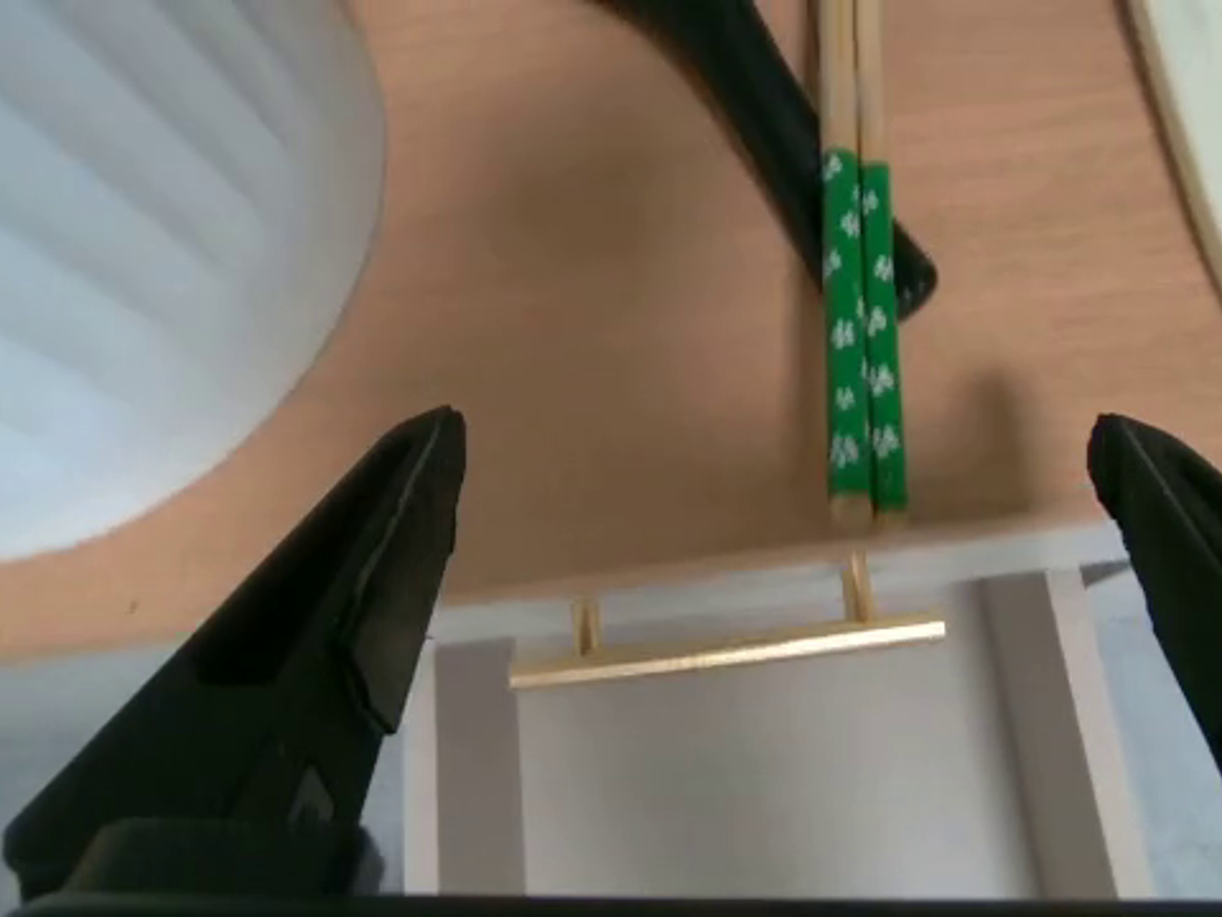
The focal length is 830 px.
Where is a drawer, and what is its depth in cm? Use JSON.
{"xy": [905, 773], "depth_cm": 54.0}
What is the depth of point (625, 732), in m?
0.558
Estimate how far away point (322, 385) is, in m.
0.184
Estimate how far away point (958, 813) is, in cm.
53.2
